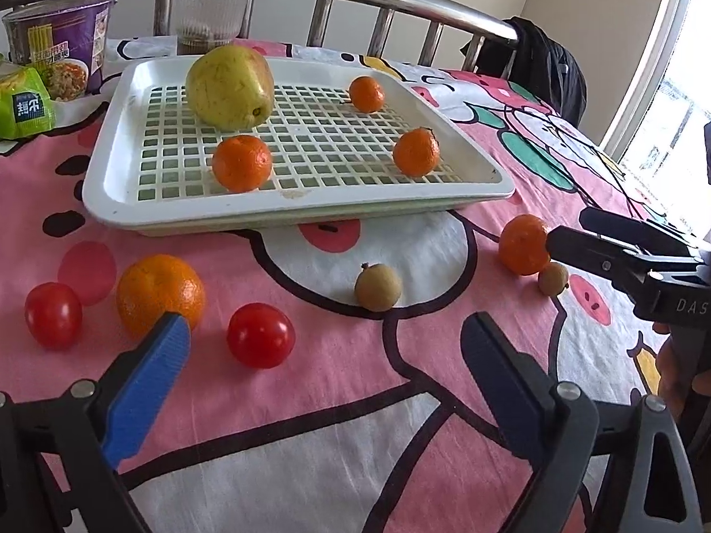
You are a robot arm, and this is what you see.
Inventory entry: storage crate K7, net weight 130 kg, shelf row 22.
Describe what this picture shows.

Several kinds of fruit sit on a colorful cartoon-print cloth and in a white tray with a grid base, with black grippers reaching in from the edges.

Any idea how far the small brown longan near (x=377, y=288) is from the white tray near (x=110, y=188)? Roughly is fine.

16 centimetres

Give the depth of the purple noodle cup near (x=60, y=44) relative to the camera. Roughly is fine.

23 centimetres

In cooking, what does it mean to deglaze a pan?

It means adding liquid to a hot pan to loosen the browned bits stuck to the bottom.

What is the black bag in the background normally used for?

It is normally used for carrying personal belongings.

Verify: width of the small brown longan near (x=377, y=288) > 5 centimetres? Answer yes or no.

No

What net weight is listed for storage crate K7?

The listed net weight is 130 kg.

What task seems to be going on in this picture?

Grippers seem to be picking up fruit and placing it in a tray.

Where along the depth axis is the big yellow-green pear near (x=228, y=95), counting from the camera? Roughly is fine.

24 centimetres

